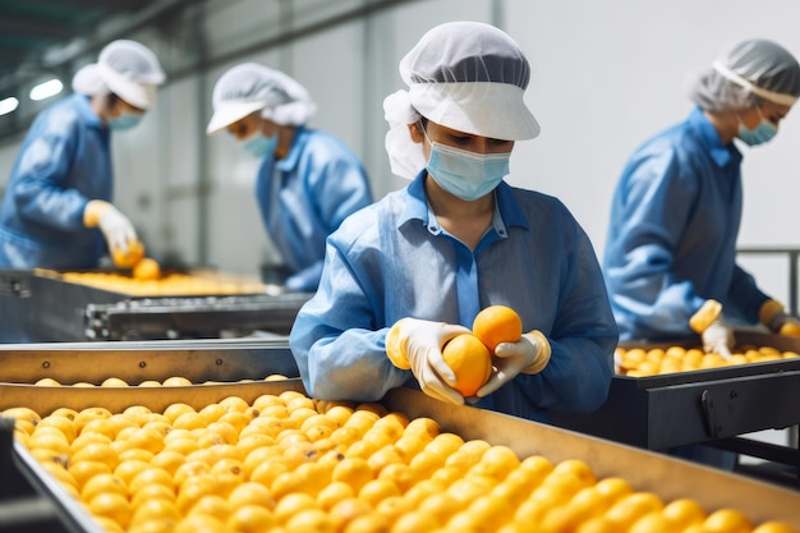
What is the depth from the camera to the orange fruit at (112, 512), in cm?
136.6
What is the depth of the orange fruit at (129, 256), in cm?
516.8
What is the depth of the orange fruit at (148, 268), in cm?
527.3
